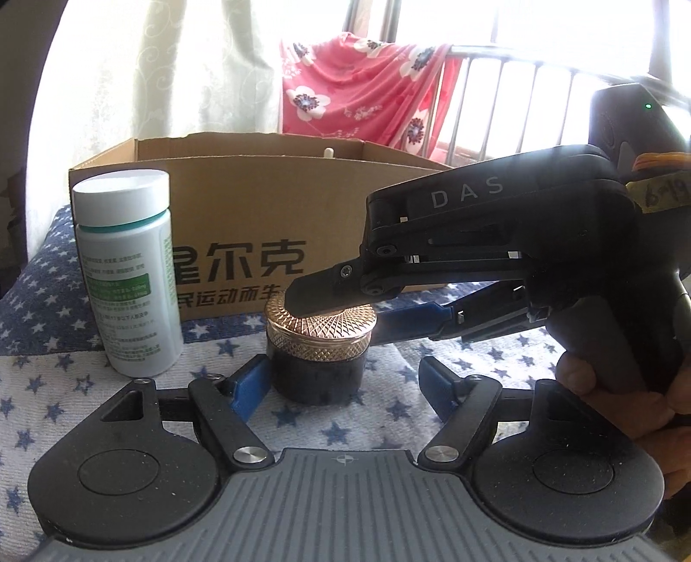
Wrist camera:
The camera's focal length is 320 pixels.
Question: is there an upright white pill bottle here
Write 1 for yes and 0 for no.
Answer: 1

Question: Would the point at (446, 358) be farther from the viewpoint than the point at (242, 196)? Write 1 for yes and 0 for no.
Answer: 1

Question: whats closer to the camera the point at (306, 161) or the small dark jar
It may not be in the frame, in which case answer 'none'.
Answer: small dark jar

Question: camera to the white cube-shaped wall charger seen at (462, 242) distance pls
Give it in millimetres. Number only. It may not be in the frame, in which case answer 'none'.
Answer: none

